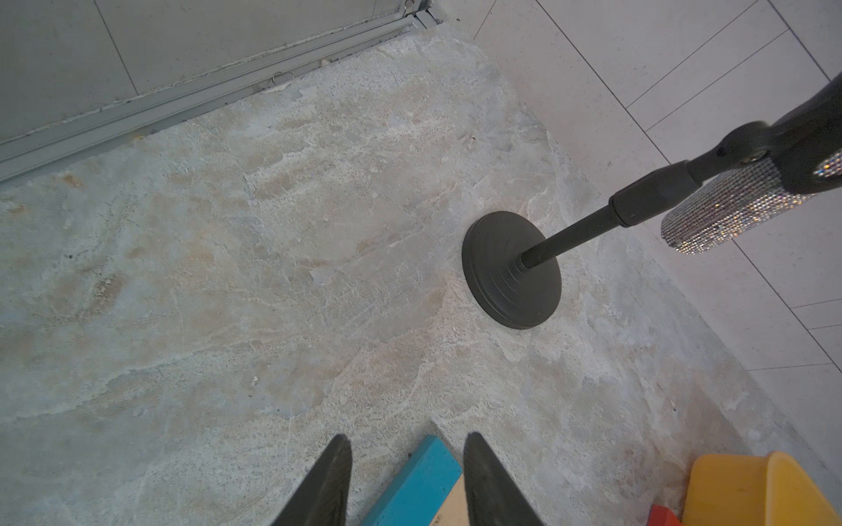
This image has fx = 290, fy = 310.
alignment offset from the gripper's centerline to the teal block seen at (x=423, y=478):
0.4 in to the right, 4.2 in down.
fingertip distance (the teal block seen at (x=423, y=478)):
4.7 in.
